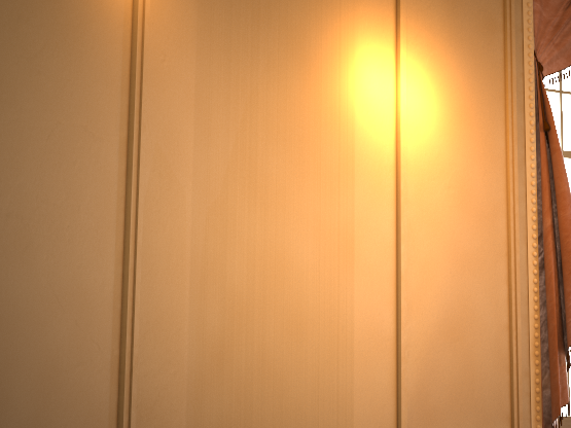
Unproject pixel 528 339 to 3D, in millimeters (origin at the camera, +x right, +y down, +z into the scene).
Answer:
(1028, 530, 3774)

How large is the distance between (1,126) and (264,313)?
1.18 m

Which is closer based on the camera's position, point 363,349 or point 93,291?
point 93,291

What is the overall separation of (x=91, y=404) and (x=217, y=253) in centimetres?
67

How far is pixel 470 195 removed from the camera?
370 cm

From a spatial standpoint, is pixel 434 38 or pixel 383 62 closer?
pixel 383 62

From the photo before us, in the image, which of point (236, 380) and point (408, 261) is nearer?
point (236, 380)

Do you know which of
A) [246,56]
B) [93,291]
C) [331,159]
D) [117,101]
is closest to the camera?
[93,291]

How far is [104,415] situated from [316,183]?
4.00ft

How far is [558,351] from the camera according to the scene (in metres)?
3.76

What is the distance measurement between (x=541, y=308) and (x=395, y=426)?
1048 millimetres

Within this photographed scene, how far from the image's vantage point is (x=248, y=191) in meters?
2.80

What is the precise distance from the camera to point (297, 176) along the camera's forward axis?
9.91 feet

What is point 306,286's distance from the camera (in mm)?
3000

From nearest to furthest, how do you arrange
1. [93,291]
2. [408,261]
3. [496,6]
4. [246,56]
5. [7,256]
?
[7,256] < [93,291] < [246,56] < [408,261] < [496,6]

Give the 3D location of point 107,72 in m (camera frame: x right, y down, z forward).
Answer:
(-0.42, -0.34, 2.25)

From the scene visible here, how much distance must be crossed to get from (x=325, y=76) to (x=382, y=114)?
0.33 meters

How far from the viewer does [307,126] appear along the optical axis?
3087mm

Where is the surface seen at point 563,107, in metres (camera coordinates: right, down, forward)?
(1.35, -0.52, 4.34)

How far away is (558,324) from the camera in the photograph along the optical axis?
378cm

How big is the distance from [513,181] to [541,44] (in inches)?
26.9

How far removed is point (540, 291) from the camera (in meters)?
3.94

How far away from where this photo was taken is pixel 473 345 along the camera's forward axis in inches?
142
